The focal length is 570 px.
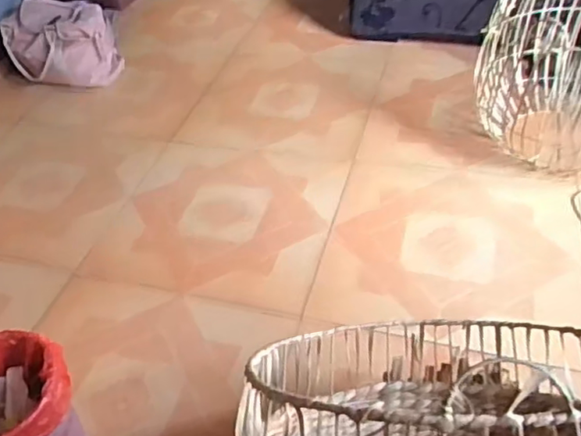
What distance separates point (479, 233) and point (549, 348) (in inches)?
21.54

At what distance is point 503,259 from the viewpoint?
1.336 meters

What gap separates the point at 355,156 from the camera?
1647mm

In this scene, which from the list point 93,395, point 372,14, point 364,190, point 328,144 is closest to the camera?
point 93,395

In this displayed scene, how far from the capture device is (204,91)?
1.958m

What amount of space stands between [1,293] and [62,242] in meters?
0.239

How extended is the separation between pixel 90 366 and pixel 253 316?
0.377 metres

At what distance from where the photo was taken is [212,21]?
2.405 m

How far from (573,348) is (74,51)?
1734 mm

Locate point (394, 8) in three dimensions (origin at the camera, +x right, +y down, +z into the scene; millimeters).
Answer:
(368, -743, 2049)

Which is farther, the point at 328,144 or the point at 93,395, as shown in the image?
the point at 328,144

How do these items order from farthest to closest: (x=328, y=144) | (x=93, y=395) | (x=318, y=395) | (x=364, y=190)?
(x=328, y=144) > (x=364, y=190) > (x=93, y=395) > (x=318, y=395)

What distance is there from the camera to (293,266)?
136.4 centimetres

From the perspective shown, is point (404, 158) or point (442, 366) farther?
point (404, 158)

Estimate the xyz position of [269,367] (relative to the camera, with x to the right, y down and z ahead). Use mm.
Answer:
(-30, 210, 797)

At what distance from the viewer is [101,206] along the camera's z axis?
159.5cm

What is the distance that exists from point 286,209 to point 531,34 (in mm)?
929

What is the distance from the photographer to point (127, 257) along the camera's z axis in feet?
4.486

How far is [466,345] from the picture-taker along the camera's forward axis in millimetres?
930

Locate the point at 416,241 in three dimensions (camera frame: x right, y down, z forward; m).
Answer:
(0.317, 0.061, 1.455)

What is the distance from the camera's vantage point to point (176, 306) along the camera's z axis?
1.289 metres

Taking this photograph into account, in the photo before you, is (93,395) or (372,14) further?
(372,14)

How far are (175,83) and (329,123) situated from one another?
0.626 metres
